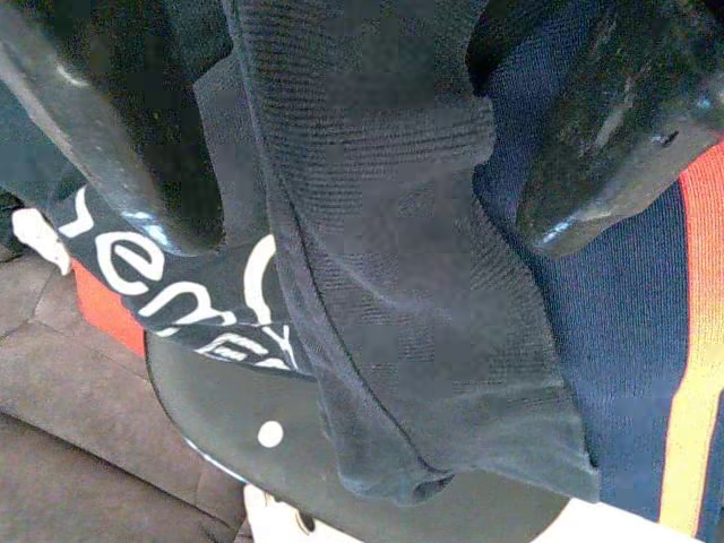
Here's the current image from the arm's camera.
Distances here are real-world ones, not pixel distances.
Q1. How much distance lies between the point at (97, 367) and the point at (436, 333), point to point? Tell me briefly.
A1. Looks like 84.1 centimetres.

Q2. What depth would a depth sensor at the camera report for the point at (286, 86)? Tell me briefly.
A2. Estimated at 8.5 centimetres.

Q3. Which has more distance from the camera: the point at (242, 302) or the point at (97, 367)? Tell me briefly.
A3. The point at (97, 367) is further.

